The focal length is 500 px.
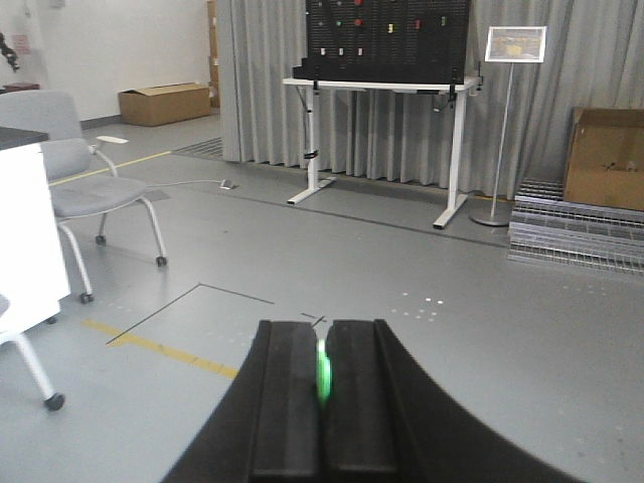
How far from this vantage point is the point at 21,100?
2241mm

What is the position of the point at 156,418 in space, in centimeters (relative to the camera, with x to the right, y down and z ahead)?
(-50.3, 58.7, 153.9)

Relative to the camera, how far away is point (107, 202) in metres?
2.196

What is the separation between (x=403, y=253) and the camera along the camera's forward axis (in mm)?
2640

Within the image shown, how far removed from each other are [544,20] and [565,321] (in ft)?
6.241

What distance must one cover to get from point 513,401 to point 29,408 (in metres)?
1.531

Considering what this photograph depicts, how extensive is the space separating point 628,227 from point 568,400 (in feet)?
4.464

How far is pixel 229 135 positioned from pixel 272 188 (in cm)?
92.3

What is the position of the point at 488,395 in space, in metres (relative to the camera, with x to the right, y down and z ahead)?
(0.542, 0.548, 1.622)

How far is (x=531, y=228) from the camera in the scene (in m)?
2.648

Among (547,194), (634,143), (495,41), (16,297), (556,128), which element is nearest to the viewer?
(16,297)

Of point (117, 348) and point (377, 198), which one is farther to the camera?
point (377, 198)

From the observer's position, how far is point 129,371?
5.726ft

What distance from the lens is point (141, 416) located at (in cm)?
154.8

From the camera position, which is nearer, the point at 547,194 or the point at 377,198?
the point at 547,194

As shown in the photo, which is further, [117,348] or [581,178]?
[581,178]

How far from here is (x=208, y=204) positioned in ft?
11.129

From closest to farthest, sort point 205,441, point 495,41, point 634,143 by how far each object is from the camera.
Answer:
point 205,441
point 634,143
point 495,41

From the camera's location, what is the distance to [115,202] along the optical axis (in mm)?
2217

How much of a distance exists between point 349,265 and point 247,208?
3.469ft

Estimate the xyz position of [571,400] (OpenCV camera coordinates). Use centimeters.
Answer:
(79.6, 55.6, 160.0)

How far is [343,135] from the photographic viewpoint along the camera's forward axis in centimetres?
383.7

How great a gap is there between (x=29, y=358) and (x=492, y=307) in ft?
5.629
